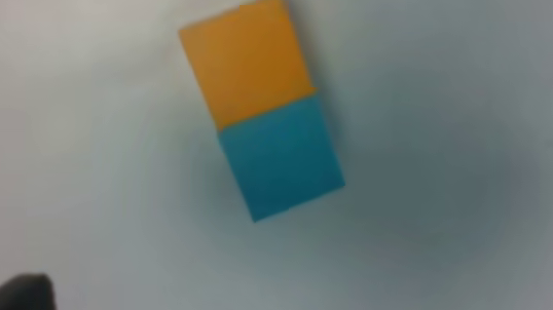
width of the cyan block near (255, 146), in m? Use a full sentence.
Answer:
Side to side, the width of the cyan block near (255, 146) is about 0.041 meters.
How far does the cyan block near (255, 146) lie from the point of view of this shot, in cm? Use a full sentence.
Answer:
The camera sees the cyan block near (255, 146) at a depth of 25.1 centimeters.
